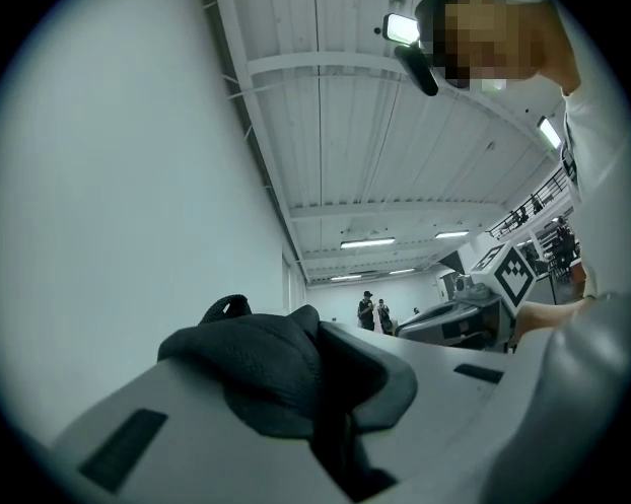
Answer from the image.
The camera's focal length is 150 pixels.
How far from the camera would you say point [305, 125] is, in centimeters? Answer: 134.4cm.
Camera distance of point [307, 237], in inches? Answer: 143.0in.
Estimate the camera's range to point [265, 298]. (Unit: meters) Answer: 1.581m.
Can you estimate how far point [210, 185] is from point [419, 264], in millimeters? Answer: 6301mm.
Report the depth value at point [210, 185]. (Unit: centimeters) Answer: 76.8cm.
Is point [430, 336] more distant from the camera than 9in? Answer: Nope.
